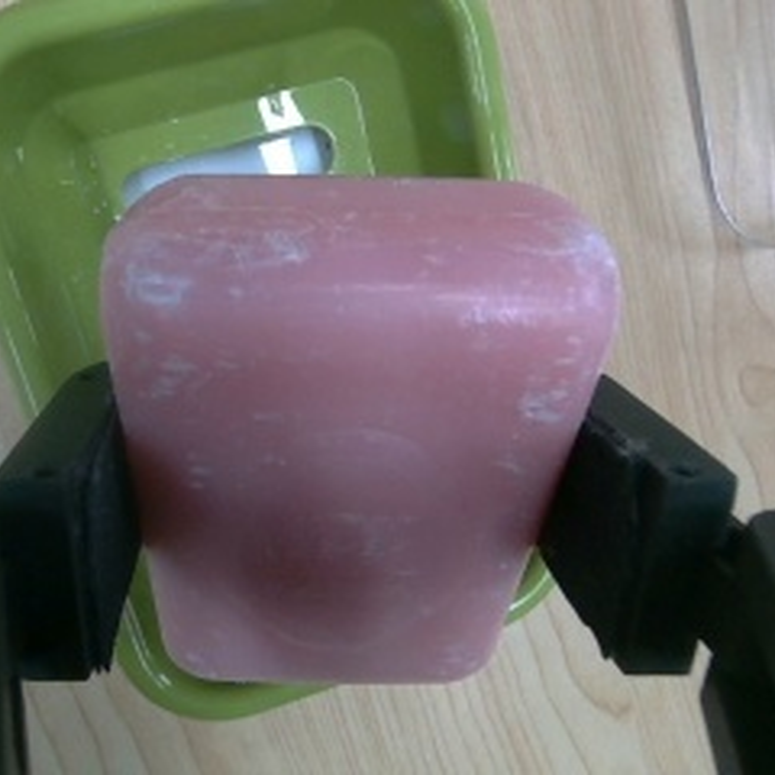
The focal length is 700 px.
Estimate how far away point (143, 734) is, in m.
0.167
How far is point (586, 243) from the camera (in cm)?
6.3
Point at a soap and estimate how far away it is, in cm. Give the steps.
Position in the image: (360, 421)
Endpoints: (124, 429), (576, 429)
Apparent span = 576 − 124 = 452 px
Physical span ≈ 4.6 cm
Distance from the camera = focal length × physical span / apparent span = 700 × 4.6 / 452 = 7.1 cm
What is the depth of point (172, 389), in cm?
6.8
